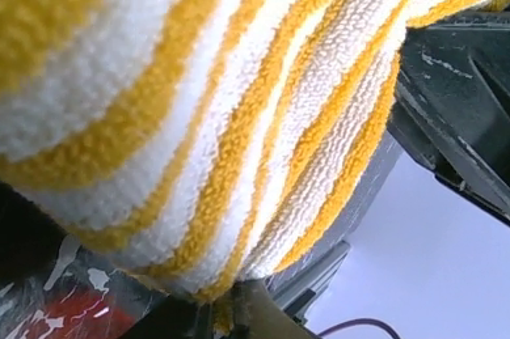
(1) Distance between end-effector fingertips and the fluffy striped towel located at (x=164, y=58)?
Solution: 89mm
